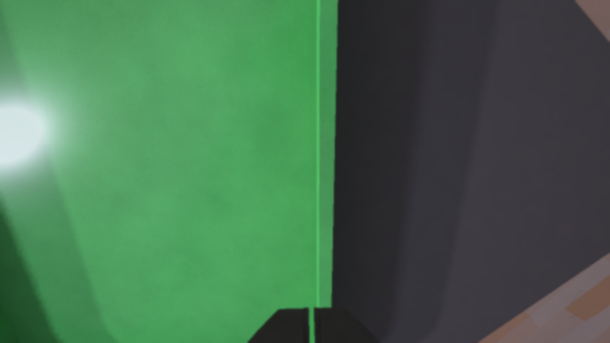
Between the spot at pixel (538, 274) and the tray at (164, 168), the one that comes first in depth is the tray at (164, 168).
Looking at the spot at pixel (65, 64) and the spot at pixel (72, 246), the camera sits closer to the spot at pixel (65, 64).
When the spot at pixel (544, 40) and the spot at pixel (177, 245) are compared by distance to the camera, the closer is the spot at pixel (544, 40).
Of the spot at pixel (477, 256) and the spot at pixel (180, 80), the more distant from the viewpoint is the spot at pixel (477, 256).
